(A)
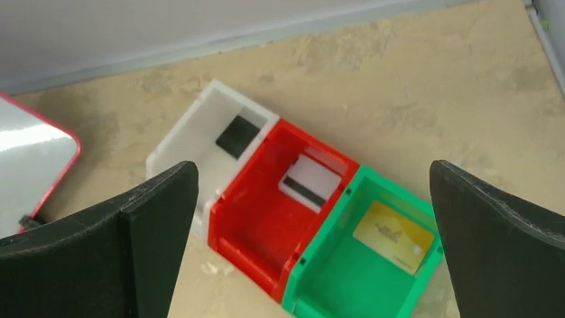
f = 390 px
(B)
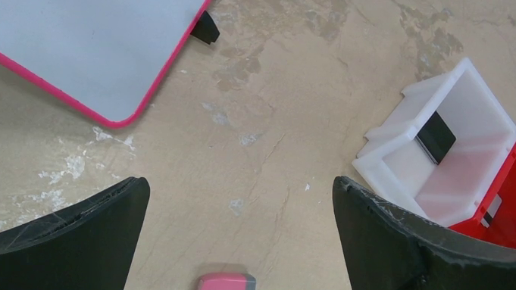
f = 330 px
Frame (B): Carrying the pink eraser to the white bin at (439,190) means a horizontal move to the right in the frame.
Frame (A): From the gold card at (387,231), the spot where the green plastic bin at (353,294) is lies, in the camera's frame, 4.4 cm left, 6.9 cm down and 2.0 cm back.
